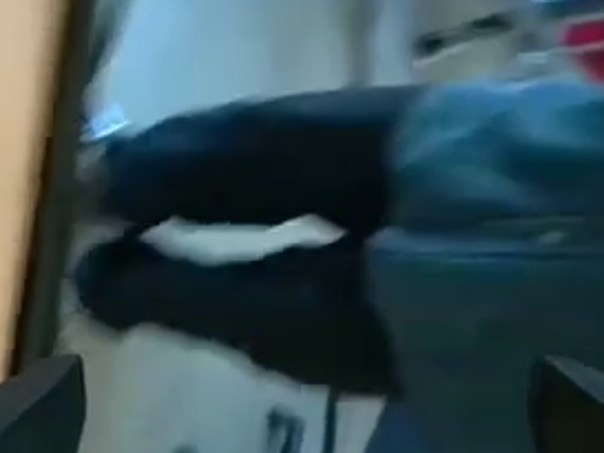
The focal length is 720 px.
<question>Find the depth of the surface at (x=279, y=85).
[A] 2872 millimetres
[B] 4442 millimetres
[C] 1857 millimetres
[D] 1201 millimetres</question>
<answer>[C] 1857 millimetres</answer>
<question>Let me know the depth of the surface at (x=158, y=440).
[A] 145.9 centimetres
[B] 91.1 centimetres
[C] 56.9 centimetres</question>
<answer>[A] 145.9 centimetres</answer>
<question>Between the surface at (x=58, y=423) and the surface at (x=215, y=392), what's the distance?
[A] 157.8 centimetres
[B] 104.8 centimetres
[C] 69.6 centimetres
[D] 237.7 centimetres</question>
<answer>[A] 157.8 centimetres</answer>
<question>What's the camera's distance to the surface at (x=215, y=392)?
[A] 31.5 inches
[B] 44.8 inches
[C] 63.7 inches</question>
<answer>[C] 63.7 inches</answer>
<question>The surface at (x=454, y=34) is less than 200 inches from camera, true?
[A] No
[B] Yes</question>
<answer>[B] Yes</answer>
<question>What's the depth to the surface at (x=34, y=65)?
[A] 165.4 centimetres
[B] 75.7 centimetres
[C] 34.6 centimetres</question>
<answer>[C] 34.6 centimetres</answer>
